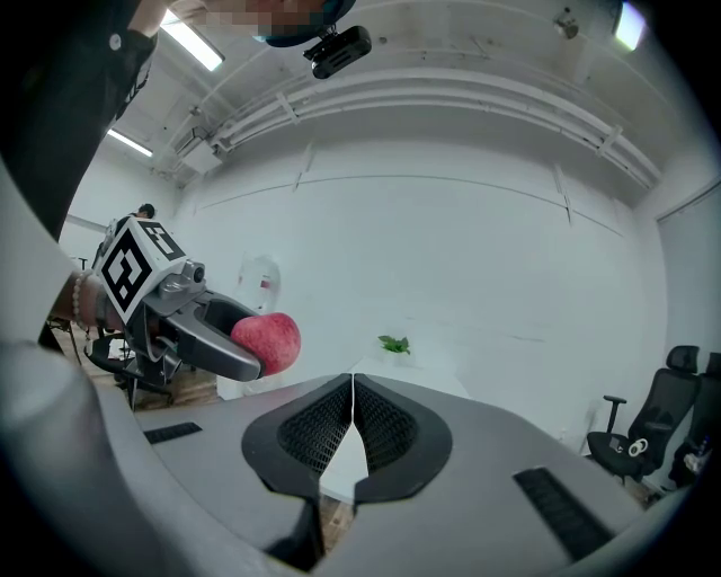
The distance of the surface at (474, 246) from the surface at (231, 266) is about 219.2 cm.
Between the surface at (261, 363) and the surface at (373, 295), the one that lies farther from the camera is the surface at (373, 295).
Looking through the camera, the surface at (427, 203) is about 110.5 cm away.
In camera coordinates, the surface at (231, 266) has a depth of 154.3 cm.
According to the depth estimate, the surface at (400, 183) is 117.3 cm from the camera.
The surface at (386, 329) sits 107.9 cm from the camera.
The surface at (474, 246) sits 98.8 cm from the camera.
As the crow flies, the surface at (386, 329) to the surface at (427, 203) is 93.1 cm.
